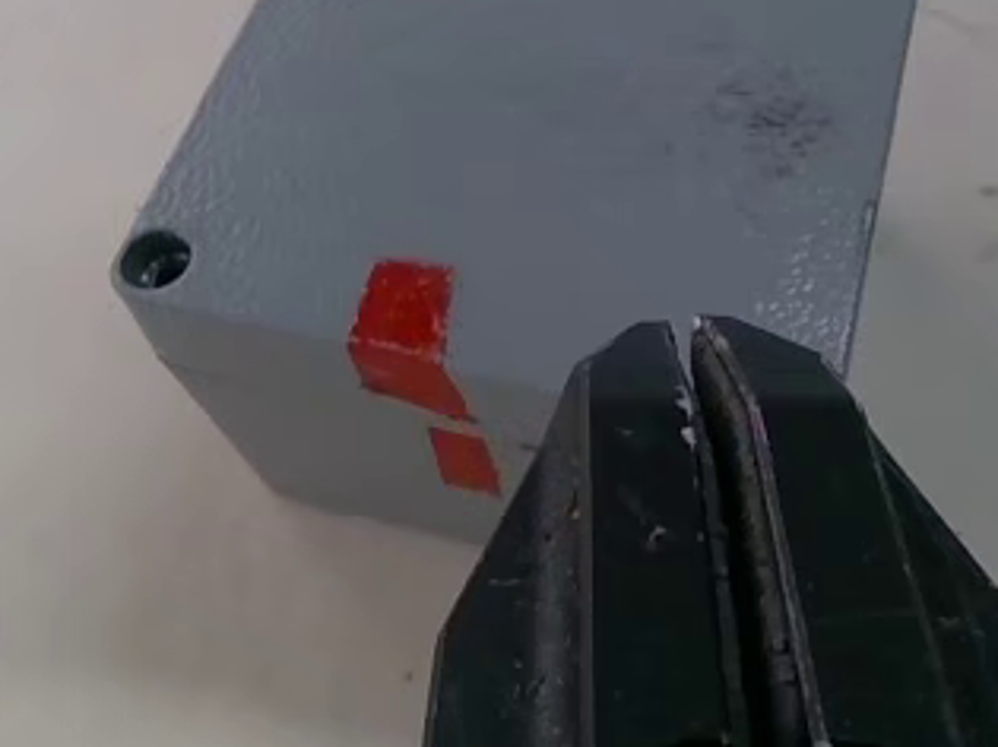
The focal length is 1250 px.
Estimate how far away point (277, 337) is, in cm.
12.7
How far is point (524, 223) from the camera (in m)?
0.130
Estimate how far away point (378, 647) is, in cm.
16.4
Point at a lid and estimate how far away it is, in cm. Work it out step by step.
Location: (565, 87)
Edges: (210, 94), (879, 188)
Size in the image = √((879 - 210)² + (188 - 94)²) = 676 px
Physical size ≈ 7.5 cm
Depth = focal length · physical size / size in the image = 1250 · 7.5 / 676 = 13.9 cm
